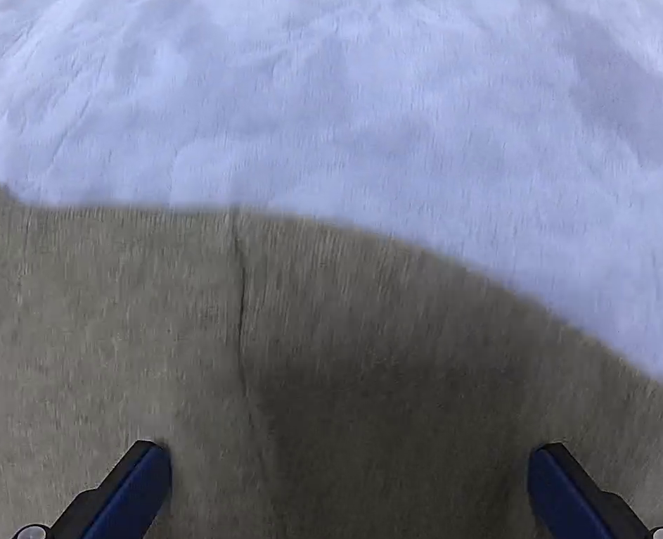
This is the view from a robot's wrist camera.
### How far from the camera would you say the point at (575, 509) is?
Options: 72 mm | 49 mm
72 mm

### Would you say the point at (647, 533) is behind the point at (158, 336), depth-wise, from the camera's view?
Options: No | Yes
No

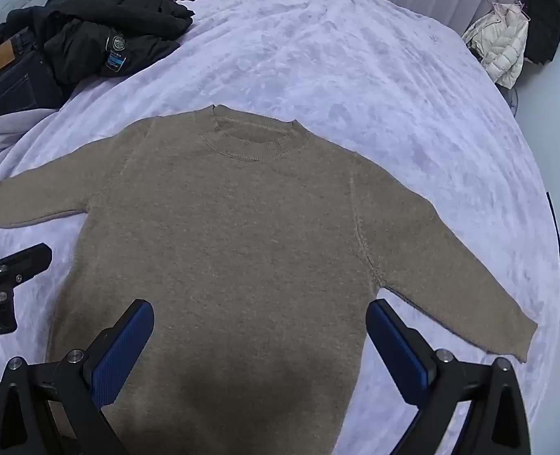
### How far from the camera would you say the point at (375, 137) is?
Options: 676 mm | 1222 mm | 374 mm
374 mm

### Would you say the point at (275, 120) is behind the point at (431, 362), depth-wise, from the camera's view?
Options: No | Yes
Yes

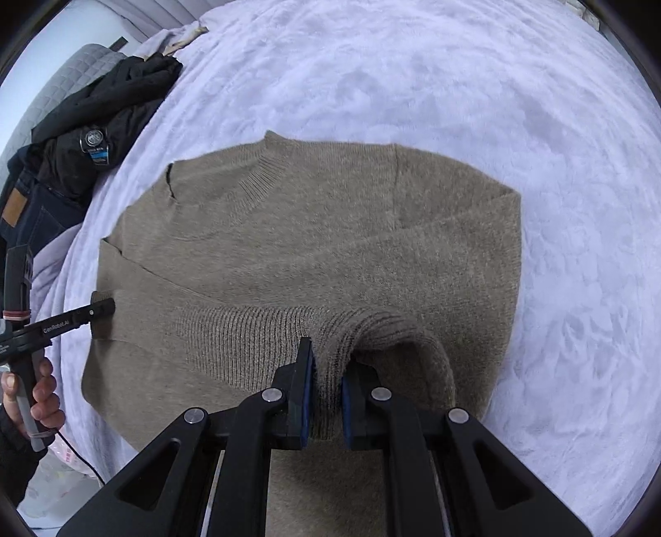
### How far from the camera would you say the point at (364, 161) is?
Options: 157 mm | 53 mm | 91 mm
157 mm

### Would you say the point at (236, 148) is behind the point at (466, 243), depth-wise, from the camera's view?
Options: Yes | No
Yes

